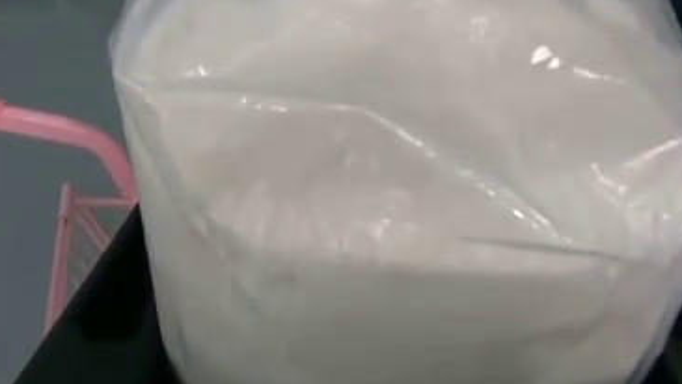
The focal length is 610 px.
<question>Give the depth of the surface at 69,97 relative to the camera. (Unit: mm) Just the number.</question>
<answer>1871</answer>
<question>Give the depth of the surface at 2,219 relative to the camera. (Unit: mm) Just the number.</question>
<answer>1534</answer>
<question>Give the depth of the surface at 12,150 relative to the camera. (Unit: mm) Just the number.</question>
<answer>1673</answer>
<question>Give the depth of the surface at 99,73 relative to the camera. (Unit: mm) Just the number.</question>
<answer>1958</answer>
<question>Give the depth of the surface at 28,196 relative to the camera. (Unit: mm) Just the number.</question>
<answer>1589</answer>
